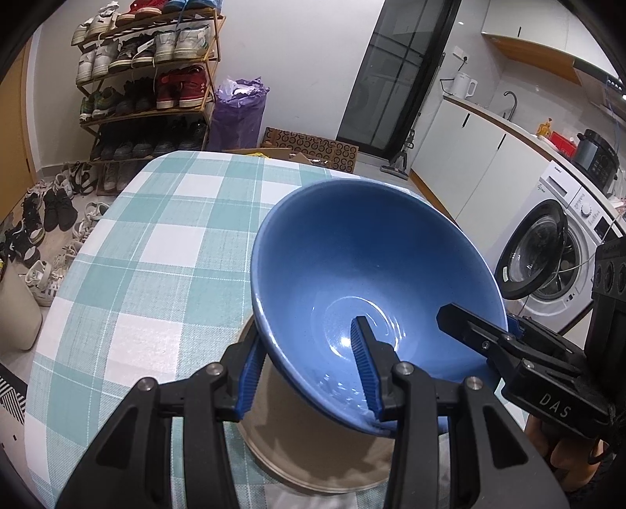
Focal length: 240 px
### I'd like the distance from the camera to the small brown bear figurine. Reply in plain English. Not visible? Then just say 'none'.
none

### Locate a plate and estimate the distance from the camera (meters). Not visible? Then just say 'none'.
(313, 450), 0.146 m

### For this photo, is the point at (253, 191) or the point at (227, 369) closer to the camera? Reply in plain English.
Looks like the point at (227, 369).

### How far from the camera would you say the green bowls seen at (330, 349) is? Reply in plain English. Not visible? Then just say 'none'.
none

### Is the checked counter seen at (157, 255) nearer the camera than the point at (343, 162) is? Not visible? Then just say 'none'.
yes

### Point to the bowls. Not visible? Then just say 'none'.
(372, 282)

